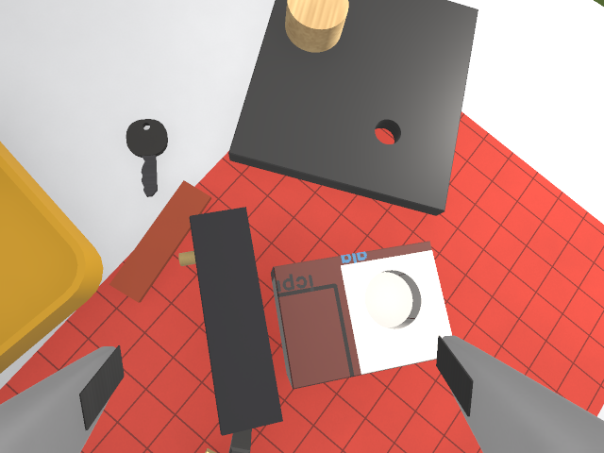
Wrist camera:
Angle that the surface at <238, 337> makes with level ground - 0 degrees
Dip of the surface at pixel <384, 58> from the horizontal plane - 0 degrees
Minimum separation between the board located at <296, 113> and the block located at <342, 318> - 0.024 m
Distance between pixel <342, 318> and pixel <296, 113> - 0.108 m
